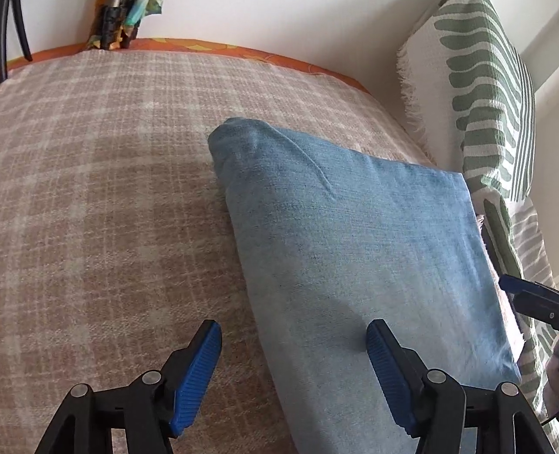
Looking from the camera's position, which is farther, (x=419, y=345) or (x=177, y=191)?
(x=177, y=191)

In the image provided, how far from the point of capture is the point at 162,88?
0.24 meters

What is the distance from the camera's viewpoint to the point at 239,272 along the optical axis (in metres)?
0.16

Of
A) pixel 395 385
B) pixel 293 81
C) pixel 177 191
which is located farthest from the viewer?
pixel 293 81

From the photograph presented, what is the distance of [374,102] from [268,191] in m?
0.46

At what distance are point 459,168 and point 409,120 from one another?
13.6 centimetres

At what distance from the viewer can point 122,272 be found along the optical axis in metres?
0.13

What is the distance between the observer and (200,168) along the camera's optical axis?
0.20m

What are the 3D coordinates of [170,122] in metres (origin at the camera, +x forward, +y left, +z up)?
(0.216, 0.098, 0.096)

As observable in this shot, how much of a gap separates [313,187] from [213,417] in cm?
13.3

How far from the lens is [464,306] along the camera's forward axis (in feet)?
0.57

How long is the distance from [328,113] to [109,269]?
328 mm

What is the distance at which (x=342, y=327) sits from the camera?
11.4cm

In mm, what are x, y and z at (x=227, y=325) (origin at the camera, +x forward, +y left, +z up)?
(139, 29, -54)

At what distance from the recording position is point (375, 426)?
9.5 cm

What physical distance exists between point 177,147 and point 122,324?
0.14 meters

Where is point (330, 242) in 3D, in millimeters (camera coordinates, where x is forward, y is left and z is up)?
(133, -25, -8)

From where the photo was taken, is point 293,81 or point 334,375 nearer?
point 334,375

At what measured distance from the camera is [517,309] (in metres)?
0.14

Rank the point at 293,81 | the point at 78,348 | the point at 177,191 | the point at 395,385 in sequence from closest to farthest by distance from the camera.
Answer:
the point at 395,385 → the point at 78,348 → the point at 177,191 → the point at 293,81

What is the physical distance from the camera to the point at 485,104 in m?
0.35

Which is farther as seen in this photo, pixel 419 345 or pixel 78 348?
pixel 419 345

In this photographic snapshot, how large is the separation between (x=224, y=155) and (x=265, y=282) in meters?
0.08
